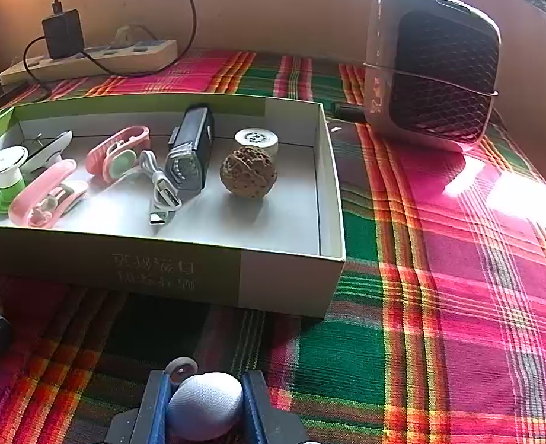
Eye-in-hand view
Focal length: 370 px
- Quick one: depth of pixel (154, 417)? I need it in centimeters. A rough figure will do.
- 8 centimeters.
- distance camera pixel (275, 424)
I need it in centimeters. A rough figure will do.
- 8 centimeters.
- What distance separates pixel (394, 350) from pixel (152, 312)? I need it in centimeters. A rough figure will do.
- 10 centimeters.
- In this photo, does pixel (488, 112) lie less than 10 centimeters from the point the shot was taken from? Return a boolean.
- False
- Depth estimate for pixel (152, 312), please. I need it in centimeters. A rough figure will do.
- 14 centimeters.
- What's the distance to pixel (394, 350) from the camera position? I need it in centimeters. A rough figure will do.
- 14 centimeters.
